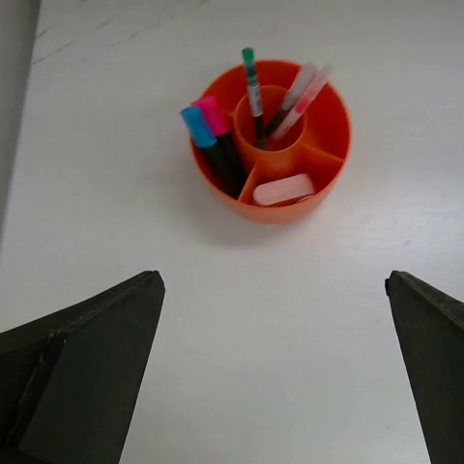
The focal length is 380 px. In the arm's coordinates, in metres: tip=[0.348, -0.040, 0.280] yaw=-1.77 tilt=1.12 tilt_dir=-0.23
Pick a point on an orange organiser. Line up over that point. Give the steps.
Orange organiser: at (294, 157)
Spot straight below the gripper: (269, 309)
Error right in the picture ≈ 0.022 m
Error up in the picture ≈ 0.131 m
Picture right, in the arm's axes = (cos(yaw), sin(yaw)) = (cos(-1.77), sin(-1.77)) = (-0.198, -0.980)
Picture up, in the arm's axes = (-sin(yaw), cos(yaw)) = (0.980, -0.198)
Move = error right × picture right + error up × picture up = 0.022 × (-0.198, -0.980) + 0.131 × (0.980, -0.198) = (0.124, -0.047) m
New position = tip + move = (0.348, -0.040) + (0.124, -0.047) = (0.472, -0.087) m
Length of the move = √(0.124² + (-0.047)²) = 0.133 m
Already lined up (within 0.02 m)? 0.133 ≥ 0.02, so no
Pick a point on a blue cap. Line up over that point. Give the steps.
Blue cap: at (202, 134)
Spot straight below the gripper: (269, 309)
Error right in the picture ≈ -0.060 m
Error up in the picture ≈ 0.146 m
Picture right, in the arm's axes = (cos(yaw), sin(yaw)) = (cos(-1.77), sin(-1.77)) = (-0.198, -0.980)
Picture up, in the arm's axes = (-sin(yaw), cos(yaw)) = (0.980, -0.198)
Move = error right × picture right + error up × picture up = -0.060 × (-0.198, -0.980) + 0.146 × (0.980, -0.198) = (0.155, 0.030) m
New position = tip + move = (0.348, -0.040) + (0.155, 0.030) = (0.503, -0.010) m
Length of the move = √(0.155² + 0.030²) = 0.158 m
Already lined up (within 0.02 m)? 0.158 ≥ 0.02, so no
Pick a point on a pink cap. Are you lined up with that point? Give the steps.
Pink cap: at (208, 103)
Spot straight below the gripper: (269, 309)
Error right in the picture ≈ -0.055 m
Error up in the picture ≈ 0.172 m
Picture right, in the arm's axes = (cos(yaw), sin(yaw)) = (cos(-1.77), sin(-1.77)) = (-0.198, -0.980)
Picture up, in the arm's axes = (-sin(yaw), cos(yaw)) = (0.980, -0.198)
Move = error right × picture right + error up × picture up = -0.055 × (-0.198, -0.980) + 0.172 × (0.980, -0.198) = (0.179, 0.020) m
New position = tip + move = (0.348, -0.040) + (0.179, 0.020) = (0.527, -0.020) m
Length of the move = √(0.179² + 0.020²) = 0.180 m
Lined up (within 0.02 m)? 0.180 ≥ 0.02, so no
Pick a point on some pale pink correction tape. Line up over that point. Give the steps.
Pale pink correction tape: at (290, 188)
Spot straight below the gripper: (269, 309)
Error right in the picture ≈ 0.020 m
Error up in the picture ≈ 0.110 m
Picture right, in the arm's axes = (cos(yaw), sin(yaw)) = (cos(-1.77), sin(-1.77)) = (-0.198, -0.980)
Picture up, in the arm's axes = (-sin(yaw), cos(yaw)) = (0.980, -0.198)
Move = error right × picture right + error up × picture up = 0.020 × (-0.198, -0.980) + 0.110 × (0.980, -0.198) = (0.104, -0.041) m
New position = tip + move = (0.348, -0.040) + (0.104, -0.041) = (0.452, -0.081) m
Length of the move = √(0.104² + (-0.041)²) = 0.112 m
Already lined up (within 0.02 m)? 0.112 ≥ 0.02, so no
